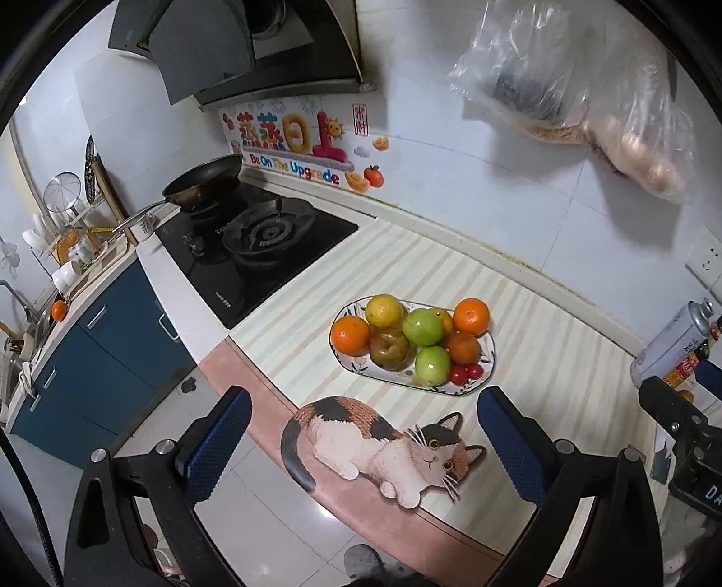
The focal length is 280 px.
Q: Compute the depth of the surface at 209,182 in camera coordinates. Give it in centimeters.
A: Somewhere near 69.6 cm.
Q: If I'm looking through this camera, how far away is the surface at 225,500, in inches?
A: It's 35.6 in away.
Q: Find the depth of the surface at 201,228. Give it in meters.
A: Roughly 0.774 m.
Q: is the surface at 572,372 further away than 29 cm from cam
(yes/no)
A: yes
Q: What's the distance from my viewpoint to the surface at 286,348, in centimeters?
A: 48.4 cm, roughly.
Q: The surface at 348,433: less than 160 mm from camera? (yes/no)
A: no
